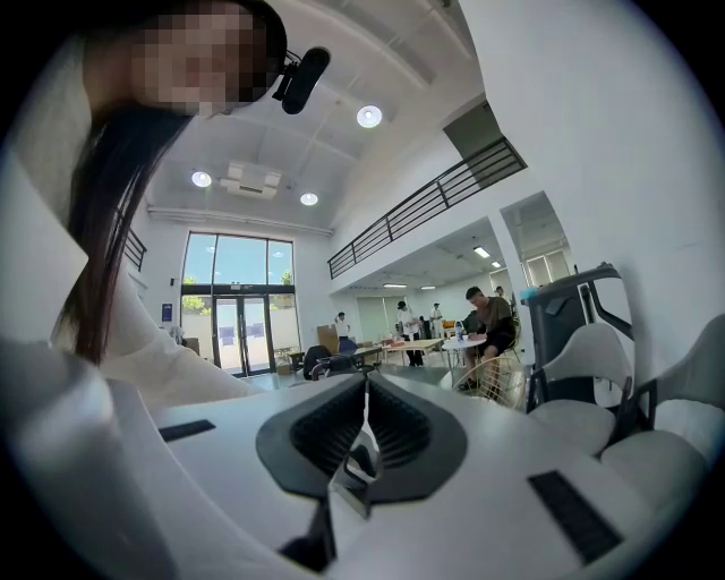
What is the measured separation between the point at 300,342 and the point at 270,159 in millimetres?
5383

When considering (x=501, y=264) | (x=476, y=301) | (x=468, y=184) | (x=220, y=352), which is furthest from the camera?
(x=501, y=264)

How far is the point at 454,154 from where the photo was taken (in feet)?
8.808

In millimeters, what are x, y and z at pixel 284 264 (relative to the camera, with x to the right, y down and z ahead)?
(-2648, -873, 5241)

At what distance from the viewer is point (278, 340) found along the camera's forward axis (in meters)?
4.653

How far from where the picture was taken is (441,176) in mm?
2929

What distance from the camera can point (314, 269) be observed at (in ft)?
18.729

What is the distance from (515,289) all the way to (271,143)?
19.557 feet

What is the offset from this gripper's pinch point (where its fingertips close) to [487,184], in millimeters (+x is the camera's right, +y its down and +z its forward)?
(2098, -1897, 2176)

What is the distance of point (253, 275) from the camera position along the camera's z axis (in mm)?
4568

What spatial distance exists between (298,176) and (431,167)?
3.792 metres

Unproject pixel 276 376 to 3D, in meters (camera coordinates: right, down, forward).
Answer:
(-2.337, 2.247, 3.922)

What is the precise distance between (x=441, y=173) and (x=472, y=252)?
223.1cm

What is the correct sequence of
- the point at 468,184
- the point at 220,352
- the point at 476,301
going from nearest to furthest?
the point at 476,301, the point at 468,184, the point at 220,352

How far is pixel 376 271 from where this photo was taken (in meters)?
4.522

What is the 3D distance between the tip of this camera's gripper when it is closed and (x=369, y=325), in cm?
660.1

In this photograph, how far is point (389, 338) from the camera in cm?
638.2

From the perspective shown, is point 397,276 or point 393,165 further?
point 397,276

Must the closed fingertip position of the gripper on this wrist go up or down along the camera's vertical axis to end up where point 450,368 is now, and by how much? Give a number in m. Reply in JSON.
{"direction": "down", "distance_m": 1.366}

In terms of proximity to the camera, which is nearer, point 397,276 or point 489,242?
point 489,242

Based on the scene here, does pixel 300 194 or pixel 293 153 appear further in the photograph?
pixel 300 194

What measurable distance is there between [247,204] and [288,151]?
6.774ft

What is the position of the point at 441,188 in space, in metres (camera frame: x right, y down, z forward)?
(1.516, -2.070, 2.979)

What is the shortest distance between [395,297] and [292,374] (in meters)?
4.987

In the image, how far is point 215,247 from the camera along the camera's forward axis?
3.997 meters

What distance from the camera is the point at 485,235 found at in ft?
10.691

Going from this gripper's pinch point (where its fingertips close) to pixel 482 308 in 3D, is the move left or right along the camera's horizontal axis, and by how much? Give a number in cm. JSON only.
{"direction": "right", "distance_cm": 140.1}
